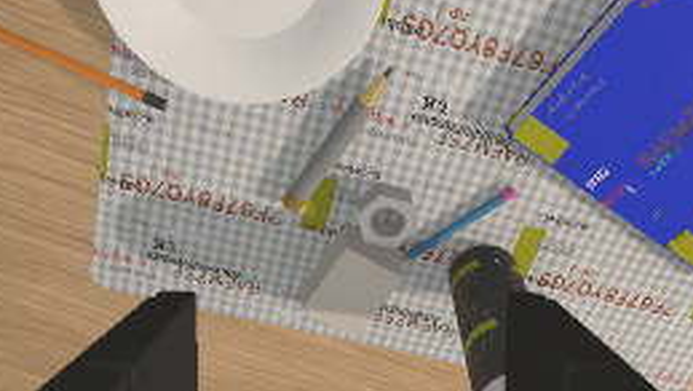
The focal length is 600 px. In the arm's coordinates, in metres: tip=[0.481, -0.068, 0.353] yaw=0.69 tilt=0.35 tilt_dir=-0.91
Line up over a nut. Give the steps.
Nut: pixel (386, 228)
Where the gripper would land: (359, 41)
Offset right in the picture ≈ 0.021 m
Offset up in the picture ≈ -0.139 m
Picture right, in the arm's axes = (cos(yaw), sin(yaw)) = (cos(0.69), sin(0.69)) = (0.771, 0.637)
Picture up, in the arm's axes = (-sin(yaw), cos(yaw)) = (-0.637, 0.771)
Move = offset right · picture right + offset up · picture up = 0.021 · (0.771, 0.637) + (-0.139) · (-0.637, 0.771) = (0.105, -0.094) m
Goal = tip + move = (0.481, -0.068) + (0.105, -0.094) = (0.586, -0.162) m
Length of the move = √(0.105² + (-0.094)²) = 0.141 m
Lined up to begin with (within 0.02 m)? 0.141 ≥ 0.02, so no
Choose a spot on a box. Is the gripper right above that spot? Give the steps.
Box: pixel (351, 282)
Where the gripper would land: (359, 41)
Offset right in the picture ≈ -0.003 m
Offset up in the picture ≈ -0.167 m
Picture right, in the arm's axes = (cos(yaw), sin(yaw)) = (cos(0.69), sin(0.69)) = (0.771, 0.637)
Picture up, in the arm's axes = (-sin(yaw), cos(yaw)) = (-0.637, 0.771)
Move = offset right · picture right + offset up · picture up = -0.003 · (0.771, 0.637) + (-0.167) · (-0.637, 0.771) = (0.104, -0.131) m
Goal = tip + move = (0.481, -0.068) + (0.104, -0.131) = (0.585, -0.199) m
Length of the move = √(0.104² + (-0.131)²) = 0.167 m
Lined up (within 0.02 m)? 0.167 ≥ 0.02, so no
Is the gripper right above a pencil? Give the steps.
Pencil: pixel (461, 223)
Where the gripper would land: (359, 41)
Offset right in the picture ≈ 0.075 m
Offset up in the picture ≈ -0.134 m
Picture right, in the arm's axes = (cos(yaw), sin(yaw)) = (cos(0.69), sin(0.69)) = (0.771, 0.637)
Picture up, in the arm's axes = (-sin(yaw), cos(yaw)) = (-0.637, 0.771)
Move = offset right · picture right + offset up · picture up = 0.075 · (0.771, 0.637) + (-0.134) · (-0.637, 0.771) = (0.143, -0.056) m
Goal = tip + move = (0.481, -0.068) + (0.143, -0.056) = (0.624, -0.124) m
Length of the move = √(0.143² + (-0.056)²) = 0.154 m
Lined up (within 0.02 m)? 0.154 ≥ 0.02, so no
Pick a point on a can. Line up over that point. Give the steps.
Can: pixel (485, 330)
Where the gripper would land: (359, 41)
Offset right in the picture ≈ 0.079 m
Offset up in the picture ≈ -0.160 m
Picture right, in the arm's axes = (cos(yaw), sin(yaw)) = (cos(0.69), sin(0.69)) = (0.771, 0.637)
Picture up, in the arm's axes = (-sin(yaw), cos(yaw)) = (-0.637, 0.771)
Move = offset right · picture right + offset up · picture up = 0.079 · (0.771, 0.637) + (-0.160) · (-0.637, 0.771) = (0.163, -0.073) m
Goal = tip + move = (0.481, -0.068) + (0.163, -0.073) = (0.644, -0.141) m
Length of the move = √(0.163² + (-0.073)²) = 0.179 m
Lined up to begin with (within 0.02 m)? 0.179 ≥ 0.02, so no
